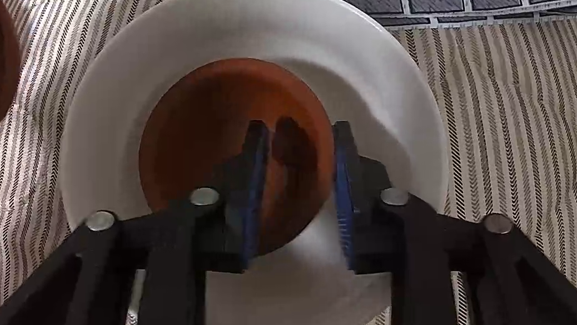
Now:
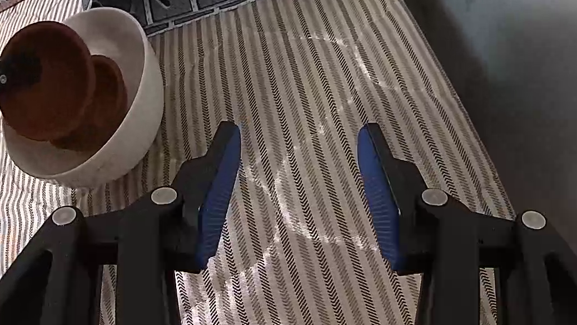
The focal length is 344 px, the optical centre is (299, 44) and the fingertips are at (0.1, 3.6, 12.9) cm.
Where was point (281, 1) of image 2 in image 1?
[509, 36]
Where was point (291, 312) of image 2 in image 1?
out of view
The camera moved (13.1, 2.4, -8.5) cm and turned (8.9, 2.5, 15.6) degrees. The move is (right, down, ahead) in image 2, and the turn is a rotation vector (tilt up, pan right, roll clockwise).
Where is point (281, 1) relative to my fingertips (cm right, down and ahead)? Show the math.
Match in image 1: (509, 36)
Lens distortion: too large to triangulate
Estimated depth ~ 26.9 cm
Right of the camera = (x - centre x) * depth / focal length = (281 - 299) * 26.9 / 344 = -1.4 cm
Down from the camera = (y - centre y) * depth / focal length = (1 - 44) * 26.9 / 344 = -3.4 cm
Offset = (right, down, depth) - fingertips = (-1.4, -3.4, 26.9) - (0.1, 3.6, 12.9) = (-1.5, -7.0, 14.0) cm
Would closing now pinch that exact spot? no
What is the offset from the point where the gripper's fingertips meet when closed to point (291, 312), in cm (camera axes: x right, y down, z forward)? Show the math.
Match in image 1: out of view, so can't triangulate
Estimated depth ~ 13.6 cm
Right of the camera ~ -0.4 cm
Down from the camera ~ 13.6 cm
Offset = (right, down, depth) - fingertips = (-0.4, 13.6, 13.6) - (0.1, 3.6, 12.9) = (-0.5, 10.0, 0.7) cm
Would closing now pinch that exact spot? no
